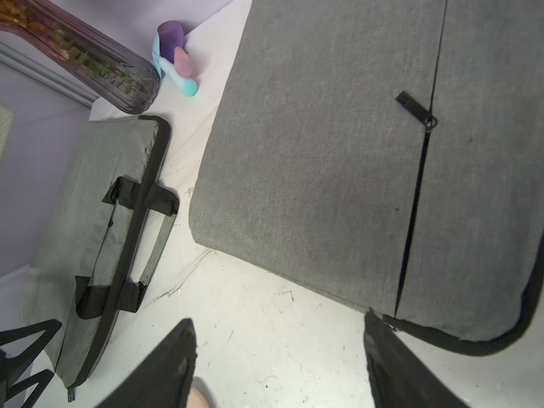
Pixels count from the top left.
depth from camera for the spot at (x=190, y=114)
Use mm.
Approximately 386 mm.
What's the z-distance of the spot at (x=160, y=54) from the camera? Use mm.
It's roughly 434 mm from the lens.
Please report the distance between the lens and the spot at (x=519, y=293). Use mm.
It's about 125 mm away.
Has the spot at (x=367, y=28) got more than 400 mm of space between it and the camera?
No
